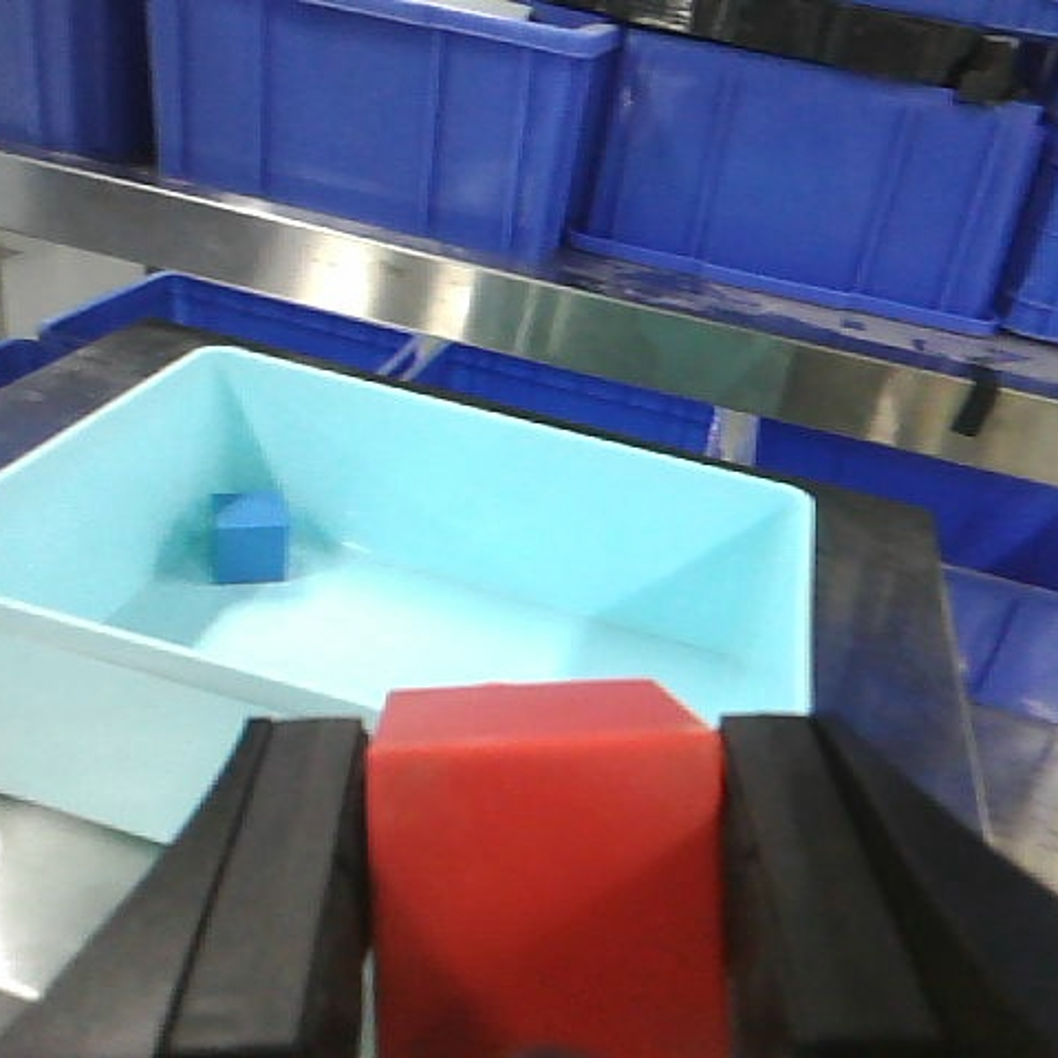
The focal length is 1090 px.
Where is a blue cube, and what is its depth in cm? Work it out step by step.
Location: (250, 523)
Edge pixels: (251, 492), (251, 583)
Apparent span = 583 - 492 = 91 px
Physical span: about 4.7 cm
Distance from the camera = focal length * physical span / apparent span = 1090 * 4.7 / 91 = 56.3 cm
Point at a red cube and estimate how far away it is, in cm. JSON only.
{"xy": [547, 832], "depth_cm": 10.2}
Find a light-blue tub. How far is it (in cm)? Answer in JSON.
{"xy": [479, 545], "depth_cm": 57.7}
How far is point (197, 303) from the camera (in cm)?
162.5
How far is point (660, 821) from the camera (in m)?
0.103
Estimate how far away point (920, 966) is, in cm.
7.5
